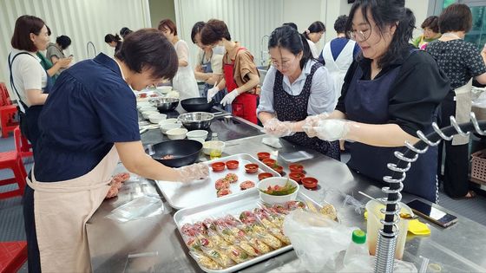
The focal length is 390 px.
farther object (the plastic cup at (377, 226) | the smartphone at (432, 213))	The smartphone.
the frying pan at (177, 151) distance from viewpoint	1.9 metres.
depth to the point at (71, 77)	1.3 metres.
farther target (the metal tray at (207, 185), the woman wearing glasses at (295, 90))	The woman wearing glasses.
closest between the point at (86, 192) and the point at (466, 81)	The point at (86, 192).
